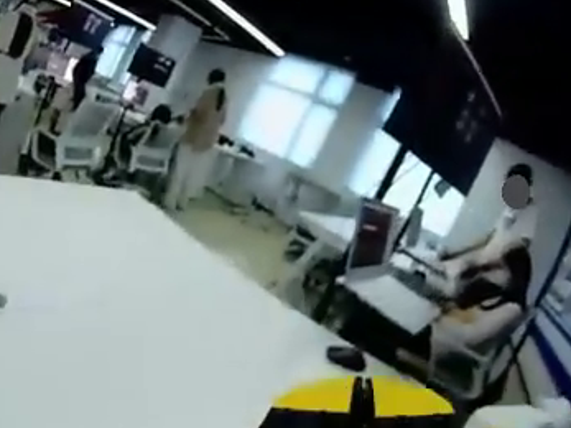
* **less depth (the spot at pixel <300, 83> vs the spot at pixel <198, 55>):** The spot at pixel <300, 83>
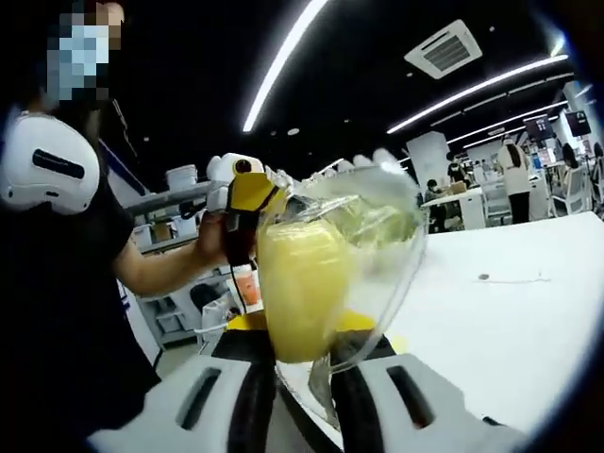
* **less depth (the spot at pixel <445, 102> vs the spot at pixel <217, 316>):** The spot at pixel <217, 316>
